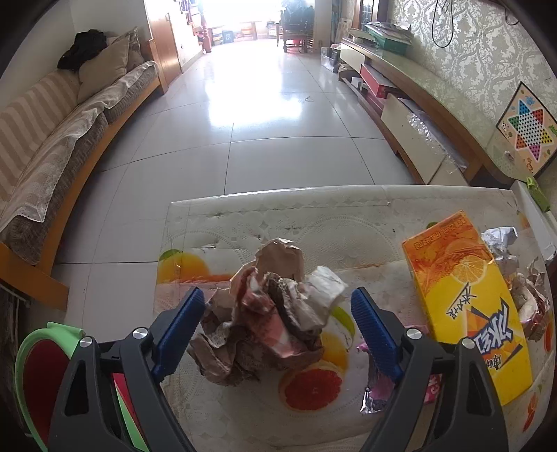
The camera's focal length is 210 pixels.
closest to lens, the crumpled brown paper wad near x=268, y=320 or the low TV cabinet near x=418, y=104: The crumpled brown paper wad
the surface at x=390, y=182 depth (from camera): 79.3 cm
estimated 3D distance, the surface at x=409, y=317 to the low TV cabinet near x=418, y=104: 93.6 cm
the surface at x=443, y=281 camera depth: 9.8 cm
